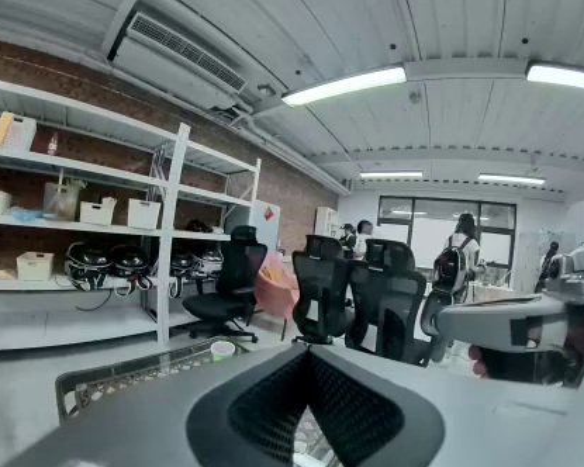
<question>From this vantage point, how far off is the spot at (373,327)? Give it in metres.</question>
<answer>1.15 meters</answer>
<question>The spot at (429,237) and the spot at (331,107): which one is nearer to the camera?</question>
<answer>The spot at (331,107)</answer>
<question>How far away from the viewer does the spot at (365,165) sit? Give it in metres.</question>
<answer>4.45 meters</answer>
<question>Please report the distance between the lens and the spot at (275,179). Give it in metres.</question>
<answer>3.82 meters</answer>
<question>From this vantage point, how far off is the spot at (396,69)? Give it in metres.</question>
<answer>1.32 meters</answer>
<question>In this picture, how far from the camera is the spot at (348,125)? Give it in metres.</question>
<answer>3.07 meters</answer>
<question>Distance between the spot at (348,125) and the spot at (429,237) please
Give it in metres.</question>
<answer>3.34 meters</answer>
